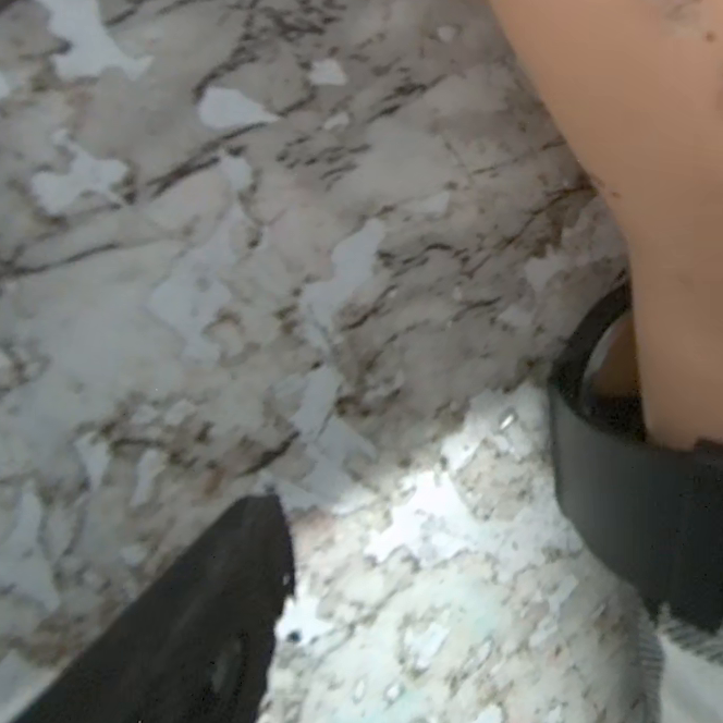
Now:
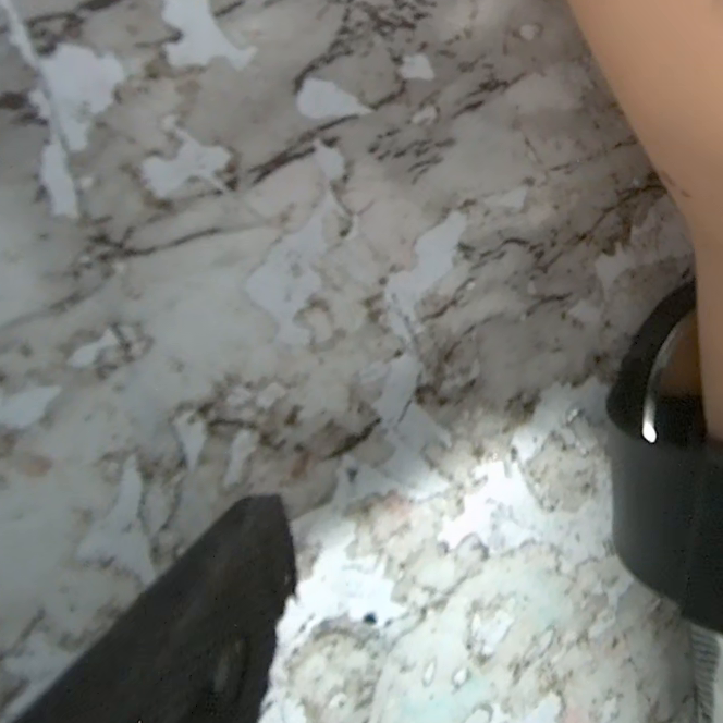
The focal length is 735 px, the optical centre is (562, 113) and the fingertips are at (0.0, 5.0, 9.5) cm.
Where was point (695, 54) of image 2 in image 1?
[618, 52]
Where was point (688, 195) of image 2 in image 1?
[619, 195]
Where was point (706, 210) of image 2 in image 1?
[637, 210]
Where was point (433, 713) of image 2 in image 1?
out of view
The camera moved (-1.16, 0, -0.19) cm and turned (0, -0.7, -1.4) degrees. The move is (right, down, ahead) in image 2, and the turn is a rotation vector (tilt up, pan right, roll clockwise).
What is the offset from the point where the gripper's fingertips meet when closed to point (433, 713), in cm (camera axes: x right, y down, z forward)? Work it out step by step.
In image 1: out of view, so can't triangulate
Estimated depth ≈ 12.1 cm
Right of the camera ≈ -2.1 cm
Down from the camera ≈ 9.3 cm
Offset = (right, down, depth) − fingertips = (-2.1, 9.3, 12.1) − (0.0, 5.0, 9.5) = (-2.1, 4.3, 2.6) cm
Between the fingers? no
